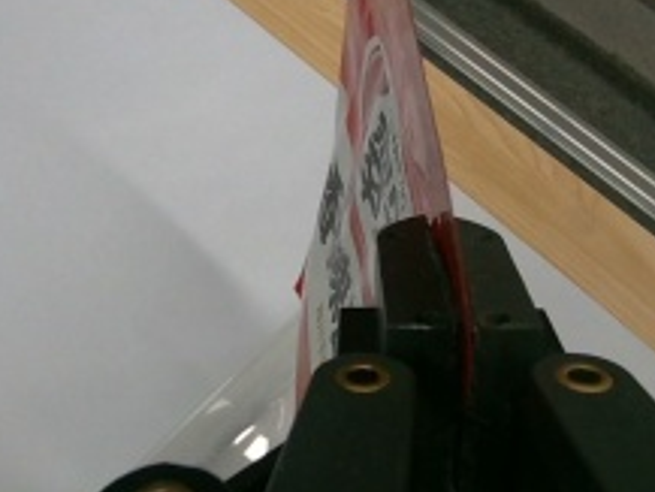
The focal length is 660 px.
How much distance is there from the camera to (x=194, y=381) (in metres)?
0.360

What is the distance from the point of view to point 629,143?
1.267m

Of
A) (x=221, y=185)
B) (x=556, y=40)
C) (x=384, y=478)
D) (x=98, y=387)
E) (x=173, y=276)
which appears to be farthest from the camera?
(x=556, y=40)

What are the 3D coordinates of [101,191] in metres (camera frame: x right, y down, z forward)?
(-0.135, -0.033, 0.404)

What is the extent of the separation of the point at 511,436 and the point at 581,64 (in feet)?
4.684

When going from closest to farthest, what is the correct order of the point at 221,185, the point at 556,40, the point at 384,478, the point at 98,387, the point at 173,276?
the point at 384,478, the point at 98,387, the point at 173,276, the point at 221,185, the point at 556,40

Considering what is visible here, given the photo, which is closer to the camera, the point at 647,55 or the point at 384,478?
the point at 384,478

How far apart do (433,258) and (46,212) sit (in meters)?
0.348

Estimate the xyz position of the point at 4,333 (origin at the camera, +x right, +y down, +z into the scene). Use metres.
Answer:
(-0.170, 0.046, 0.360)

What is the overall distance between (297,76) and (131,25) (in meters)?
0.120

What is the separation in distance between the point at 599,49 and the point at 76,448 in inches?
53.54

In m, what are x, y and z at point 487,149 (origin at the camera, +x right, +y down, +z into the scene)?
(0.119, -0.071, 0.475)

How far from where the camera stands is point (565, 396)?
6.6cm

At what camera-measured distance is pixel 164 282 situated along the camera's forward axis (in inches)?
15.04

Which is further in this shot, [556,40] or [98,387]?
[556,40]

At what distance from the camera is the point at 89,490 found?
0.332 m

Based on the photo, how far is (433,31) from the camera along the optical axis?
1310mm

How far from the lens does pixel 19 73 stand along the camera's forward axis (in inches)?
17.09

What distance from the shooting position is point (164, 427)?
348 mm

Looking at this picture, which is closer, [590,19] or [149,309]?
[149,309]

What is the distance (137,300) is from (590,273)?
29.3 centimetres

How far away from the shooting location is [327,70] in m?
0.486

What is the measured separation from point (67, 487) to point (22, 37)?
292 mm
